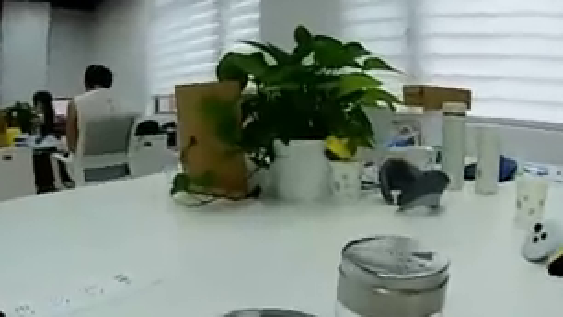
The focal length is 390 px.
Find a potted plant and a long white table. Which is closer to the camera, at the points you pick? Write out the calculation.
Potted plant: at (304, 109), depth ≈ 75.1 cm
Long white table: at (221, 246), depth ≈ 53.9 cm
Compare the depths: 53.9 < 75.1
Closer: long white table
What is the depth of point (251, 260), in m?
0.49
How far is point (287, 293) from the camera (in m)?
0.39
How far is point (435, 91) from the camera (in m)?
1.54
